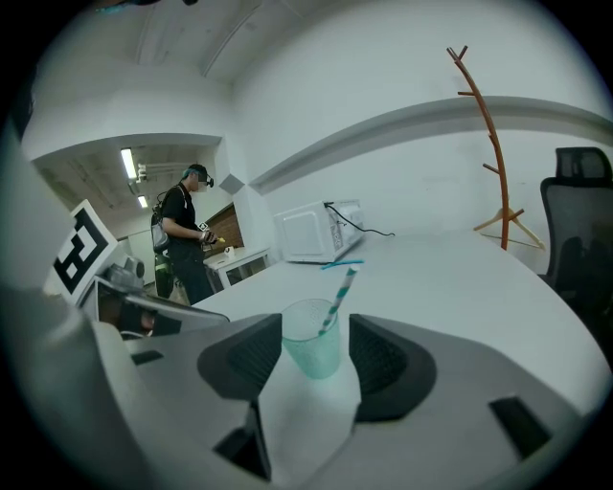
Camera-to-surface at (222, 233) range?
250.3 centimetres
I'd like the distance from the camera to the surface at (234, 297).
46.5 centimetres
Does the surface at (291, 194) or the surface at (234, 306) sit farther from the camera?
The surface at (291, 194)
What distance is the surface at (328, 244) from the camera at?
55.1 centimetres
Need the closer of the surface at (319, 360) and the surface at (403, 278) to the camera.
The surface at (319, 360)
